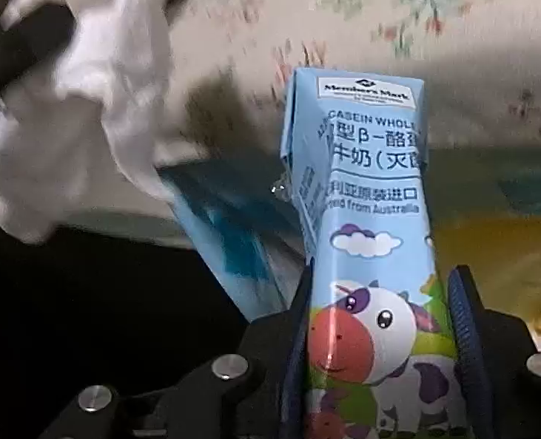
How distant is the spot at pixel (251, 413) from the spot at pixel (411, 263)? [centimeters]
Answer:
5.1 cm
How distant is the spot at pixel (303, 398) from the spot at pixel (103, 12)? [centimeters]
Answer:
13.1 cm
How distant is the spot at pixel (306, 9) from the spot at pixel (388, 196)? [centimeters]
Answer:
13.8 cm
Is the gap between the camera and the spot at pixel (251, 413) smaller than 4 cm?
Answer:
no
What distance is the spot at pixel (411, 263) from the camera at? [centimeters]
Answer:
10.0 cm
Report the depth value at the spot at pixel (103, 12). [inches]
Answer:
5.3 in
